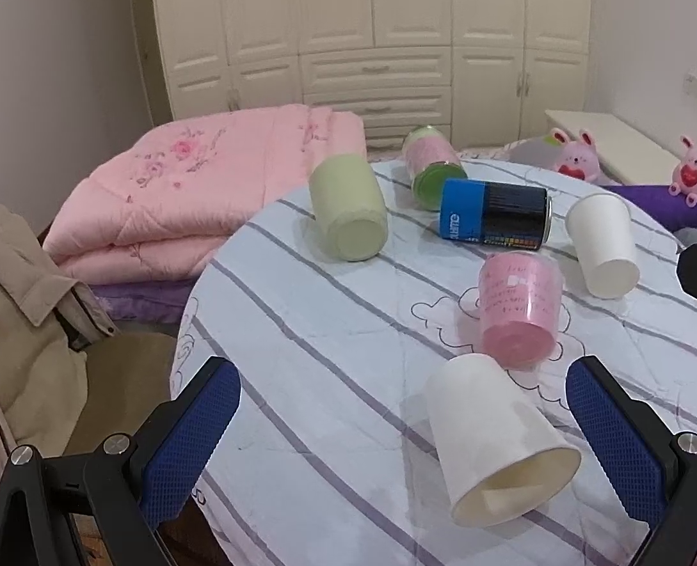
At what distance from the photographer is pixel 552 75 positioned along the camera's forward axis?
1692 mm

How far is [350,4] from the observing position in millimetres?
1583

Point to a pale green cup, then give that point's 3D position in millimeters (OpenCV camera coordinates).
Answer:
(348, 209), at (-1, -68, 362)

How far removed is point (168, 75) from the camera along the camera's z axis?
1.84 meters

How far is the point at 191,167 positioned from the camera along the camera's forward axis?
1.05 m

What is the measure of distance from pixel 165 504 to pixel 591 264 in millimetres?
340

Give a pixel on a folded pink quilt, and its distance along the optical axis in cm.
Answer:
(203, 190), 92.3 cm

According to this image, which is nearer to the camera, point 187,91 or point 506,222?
point 506,222

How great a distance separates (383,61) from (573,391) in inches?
79.79

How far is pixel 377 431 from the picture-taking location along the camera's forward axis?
24.5 cm

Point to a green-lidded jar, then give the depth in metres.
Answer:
(431, 164), 0.418 metres

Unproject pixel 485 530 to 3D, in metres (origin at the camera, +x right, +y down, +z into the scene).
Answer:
(0.070, 0.142, 0.180)

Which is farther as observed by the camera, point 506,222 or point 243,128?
point 243,128

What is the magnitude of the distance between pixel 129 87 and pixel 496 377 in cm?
368.6

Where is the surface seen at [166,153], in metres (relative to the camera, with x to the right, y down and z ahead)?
(-0.611, -0.406, 1.149)

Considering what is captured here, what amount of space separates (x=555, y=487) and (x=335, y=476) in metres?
0.13

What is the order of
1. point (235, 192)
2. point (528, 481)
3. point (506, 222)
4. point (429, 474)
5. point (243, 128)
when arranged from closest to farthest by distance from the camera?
point (528, 481) < point (429, 474) < point (506, 222) < point (235, 192) < point (243, 128)

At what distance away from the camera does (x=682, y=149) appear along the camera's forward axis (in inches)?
40.71

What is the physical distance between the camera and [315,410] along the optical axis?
262 mm

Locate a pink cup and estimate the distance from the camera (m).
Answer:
(520, 308), 0.244 m

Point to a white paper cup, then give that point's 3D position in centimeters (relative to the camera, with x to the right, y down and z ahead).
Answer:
(498, 442), at (6.6, 7.4, 16.1)

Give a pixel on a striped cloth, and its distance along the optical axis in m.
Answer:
(306, 400), 0.269 m

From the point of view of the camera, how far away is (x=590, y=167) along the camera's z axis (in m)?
0.64
